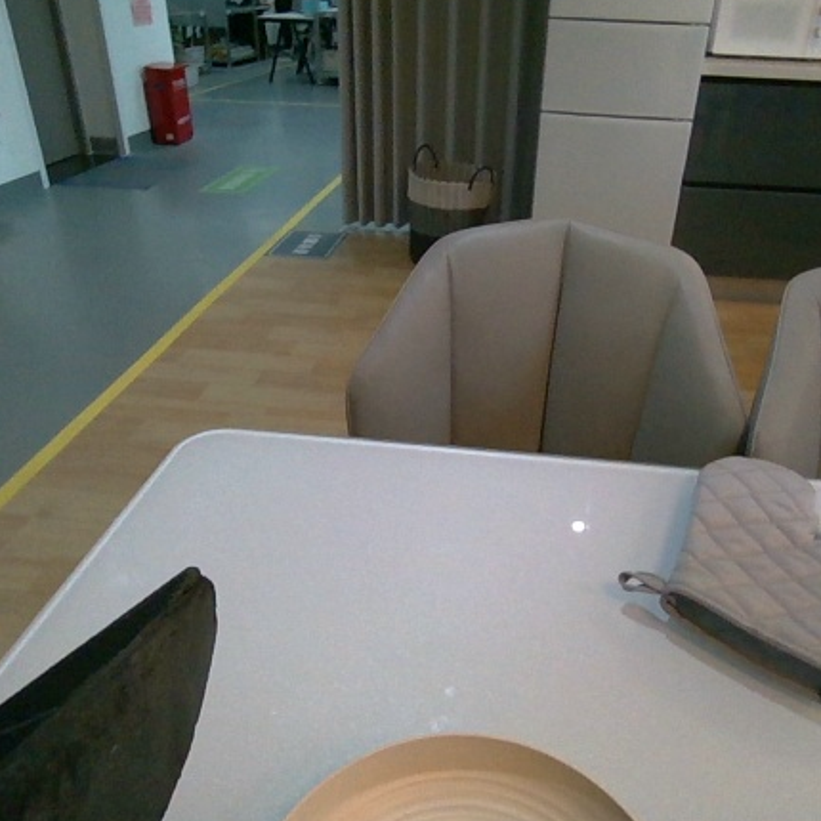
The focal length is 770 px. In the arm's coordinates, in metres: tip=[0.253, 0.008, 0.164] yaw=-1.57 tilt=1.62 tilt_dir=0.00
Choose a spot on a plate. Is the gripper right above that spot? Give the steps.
Plate: at (442, 810)
Going straight down, the gripper lands: below the picture
Gap right in the picture ≈ -0.005 m
Gap up in the picture ≈ 0.220 m
Picture right, in the arm's axes = (cos(yaw), sin(yaw)) = (cos(-1.57), sin(-1.57)) = (0.001, -1.000)
Picture up, in the arm's axes = (-sin(yaw), cos(yaw)) = (1.000, 0.001)
Move = gap right · picture right + gap up · picture up = -0.005 · (0.001, -1.000) + 0.220 · (1.000, 0.001) = (0.220, 0.005) m
Target = tip + move = (0.253, 0.008) + (0.220, 0.005) = (0.473, 0.013) m
Distance to move = √(0.220² + 0.005²) = 0.220 m
Lined up (within 0.02 m)? 0.220 ≥ 0.02, so no
